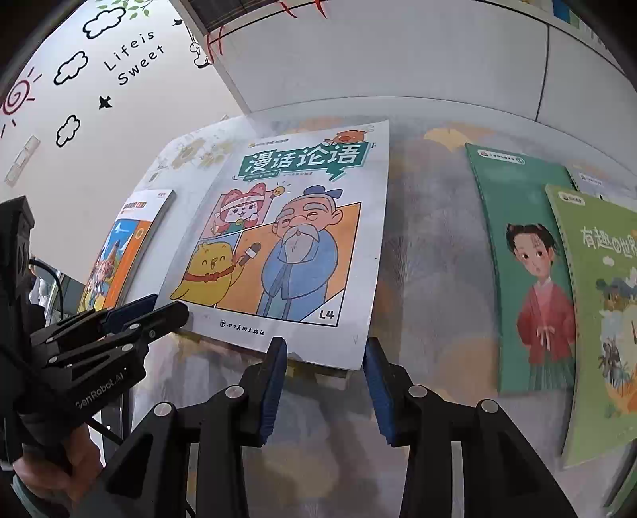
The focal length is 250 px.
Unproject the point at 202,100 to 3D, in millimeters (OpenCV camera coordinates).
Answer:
(-789, -1218, 1183)

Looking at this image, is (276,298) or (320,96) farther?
(320,96)

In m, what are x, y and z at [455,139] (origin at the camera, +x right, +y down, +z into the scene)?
(0.139, -0.146, 0.195)

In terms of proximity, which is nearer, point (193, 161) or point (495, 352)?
point (495, 352)

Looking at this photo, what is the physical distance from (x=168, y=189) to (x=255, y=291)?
1.048ft

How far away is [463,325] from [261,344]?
4.93 inches

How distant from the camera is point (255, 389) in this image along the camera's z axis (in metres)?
0.083

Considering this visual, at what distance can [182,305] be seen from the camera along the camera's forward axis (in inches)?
6.43

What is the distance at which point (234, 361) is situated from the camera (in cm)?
16.7

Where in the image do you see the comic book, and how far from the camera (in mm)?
(295, 239), 170 mm

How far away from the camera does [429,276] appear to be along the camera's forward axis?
150 millimetres

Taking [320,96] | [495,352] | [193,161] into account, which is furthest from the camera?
[193,161]

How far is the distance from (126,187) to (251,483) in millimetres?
1448

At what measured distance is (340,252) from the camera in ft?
0.510

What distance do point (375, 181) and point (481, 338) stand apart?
13.3 cm

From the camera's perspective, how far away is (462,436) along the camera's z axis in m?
0.062

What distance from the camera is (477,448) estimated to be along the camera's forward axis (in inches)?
2.04

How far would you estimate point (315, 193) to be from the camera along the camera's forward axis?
0.183m
